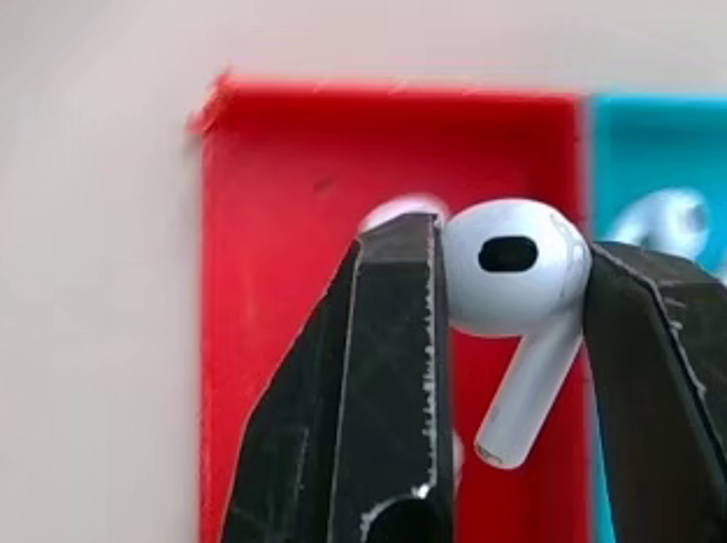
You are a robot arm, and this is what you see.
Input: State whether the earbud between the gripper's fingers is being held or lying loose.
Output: It is being held between the two gripper fingers.
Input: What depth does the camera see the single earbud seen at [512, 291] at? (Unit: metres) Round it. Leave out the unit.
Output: 0.10
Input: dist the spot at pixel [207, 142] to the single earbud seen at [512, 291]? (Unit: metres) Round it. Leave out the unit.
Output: 0.11
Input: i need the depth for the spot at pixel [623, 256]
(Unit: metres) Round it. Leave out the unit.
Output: 0.09
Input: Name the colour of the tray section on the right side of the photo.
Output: The tray section on the right is light blue.
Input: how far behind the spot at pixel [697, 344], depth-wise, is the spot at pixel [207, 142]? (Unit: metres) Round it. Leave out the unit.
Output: 0.12
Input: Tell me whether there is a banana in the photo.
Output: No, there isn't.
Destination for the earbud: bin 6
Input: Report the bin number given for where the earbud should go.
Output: The earbud should go in bin 6.
